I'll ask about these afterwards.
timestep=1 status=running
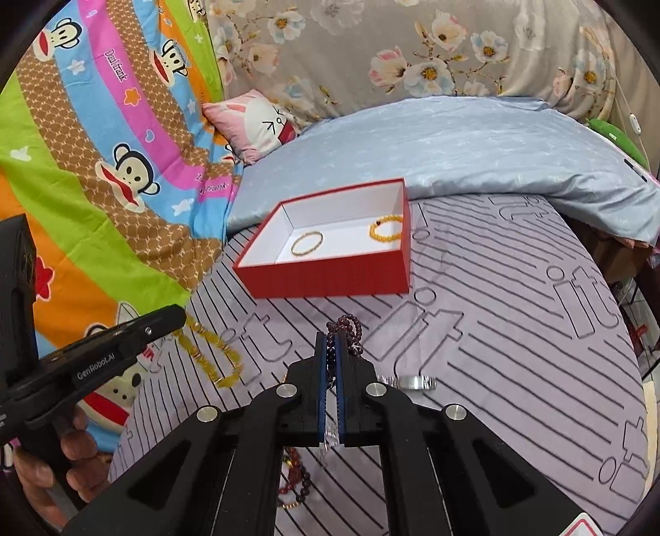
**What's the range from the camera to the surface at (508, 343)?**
~19.8 cm

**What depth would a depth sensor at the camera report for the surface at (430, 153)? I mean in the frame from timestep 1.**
~48.7 cm

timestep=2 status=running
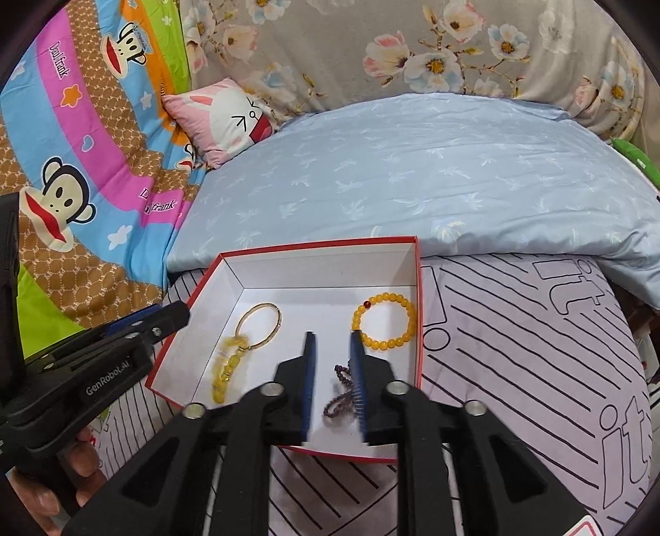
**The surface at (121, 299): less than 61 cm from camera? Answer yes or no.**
Yes

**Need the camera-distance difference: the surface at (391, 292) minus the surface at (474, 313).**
~4.6 cm

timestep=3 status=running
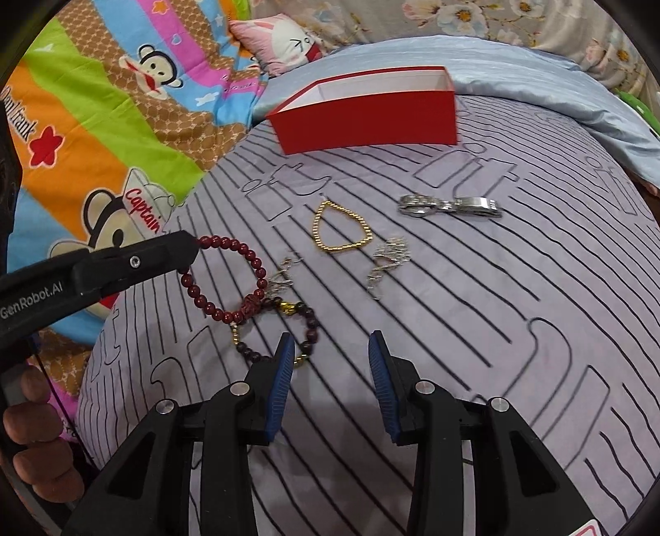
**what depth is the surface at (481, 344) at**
~12.1 cm

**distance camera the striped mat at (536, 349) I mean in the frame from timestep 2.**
~16.8 cm

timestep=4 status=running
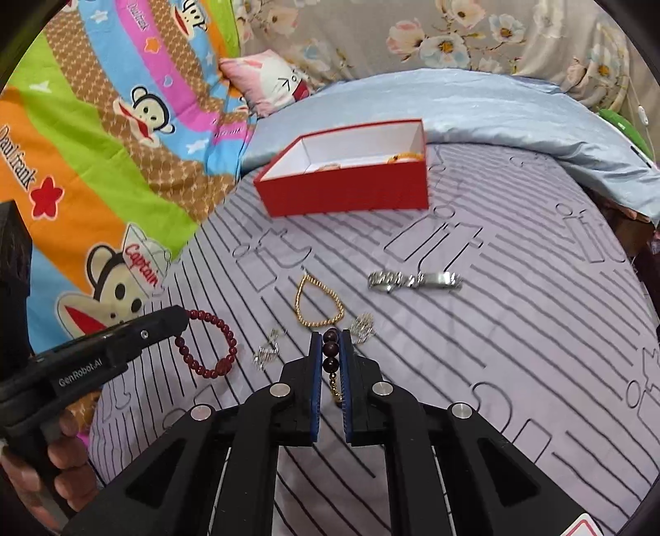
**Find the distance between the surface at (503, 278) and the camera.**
~19.6 cm

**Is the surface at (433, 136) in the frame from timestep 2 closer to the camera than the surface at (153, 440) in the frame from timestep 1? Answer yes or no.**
No

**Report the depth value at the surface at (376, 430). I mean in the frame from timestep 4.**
~6.1 cm

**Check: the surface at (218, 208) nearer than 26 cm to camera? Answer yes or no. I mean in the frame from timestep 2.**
No

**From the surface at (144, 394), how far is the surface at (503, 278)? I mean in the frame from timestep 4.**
~40.0 cm

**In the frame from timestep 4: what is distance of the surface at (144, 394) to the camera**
~21.7 cm

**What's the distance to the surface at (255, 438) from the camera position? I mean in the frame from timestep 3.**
~6.4 cm

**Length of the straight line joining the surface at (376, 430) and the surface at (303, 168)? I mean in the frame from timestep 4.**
~46.8 cm

